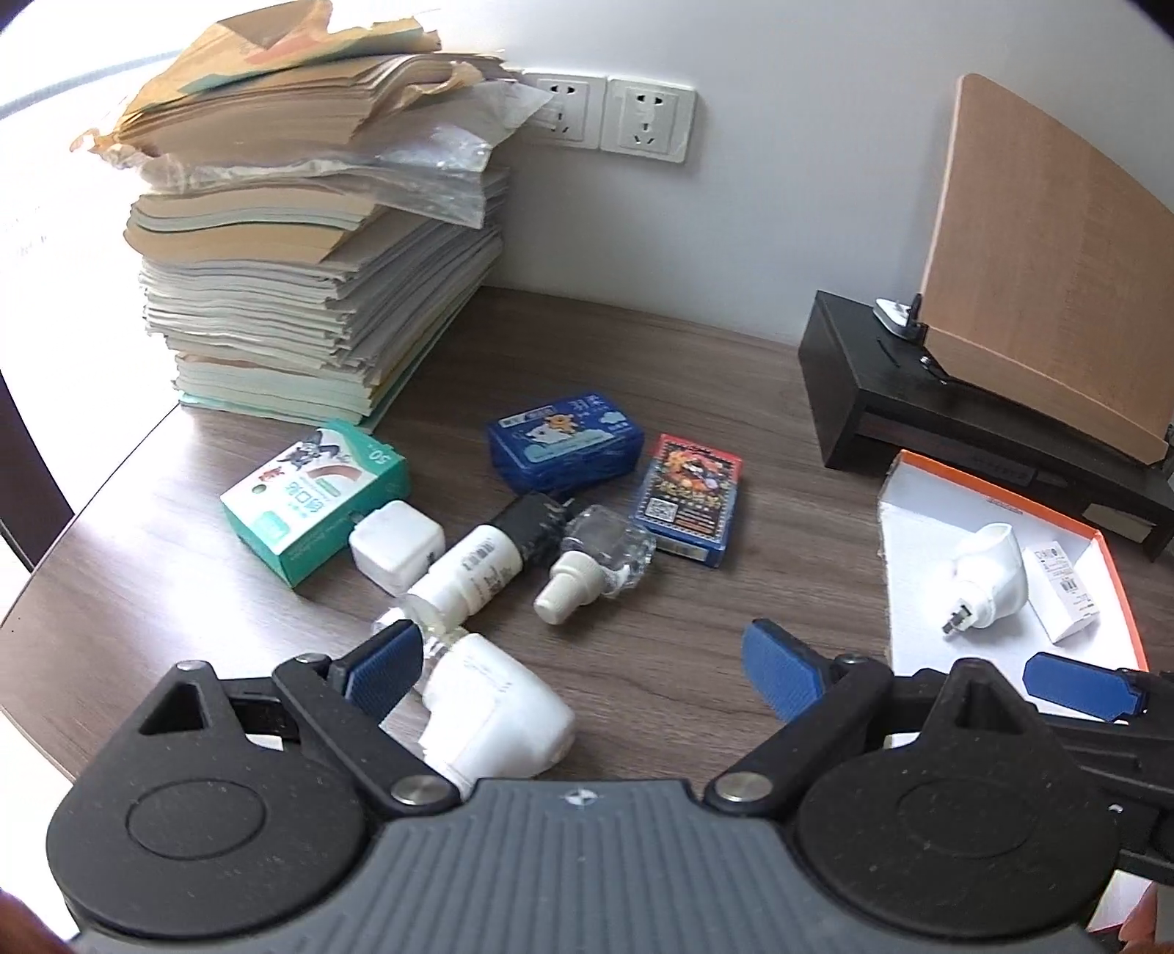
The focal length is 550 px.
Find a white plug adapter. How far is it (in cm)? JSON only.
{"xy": [493, 712], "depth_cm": 19.8}
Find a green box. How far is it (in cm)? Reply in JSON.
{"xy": [314, 499], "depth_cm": 28.7}
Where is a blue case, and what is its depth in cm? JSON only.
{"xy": [566, 440], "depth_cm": 34.4}
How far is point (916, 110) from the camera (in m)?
0.357
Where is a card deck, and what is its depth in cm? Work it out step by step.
Location: (689, 499)
Endpoints: (641, 484), (733, 514)
Size in the image = √((733 - 641)² + (514 - 484)²) = 97 px
Physical size ≈ 6.1 cm
Depth = focal length · physical size / size in the image = 550 · 6.1 / 97 = 34.6 cm
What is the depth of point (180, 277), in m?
0.296
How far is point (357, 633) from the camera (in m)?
0.266
